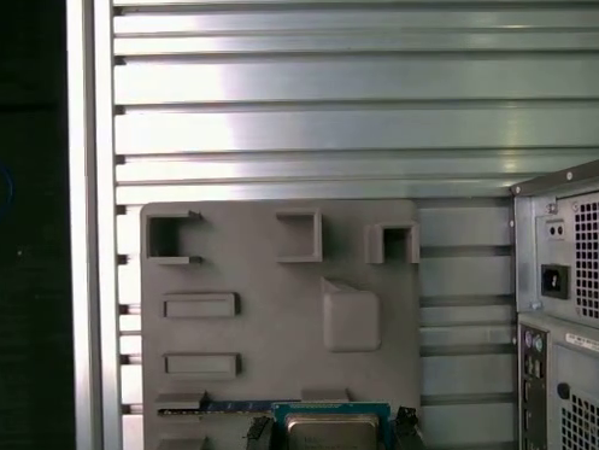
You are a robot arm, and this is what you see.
depth to the grey tray seen at 282,317: 0.372m
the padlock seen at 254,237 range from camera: no padlock in view
pixel of the slatted metal table: 282,75
point 238,377 distance from point 183,11: 0.296m
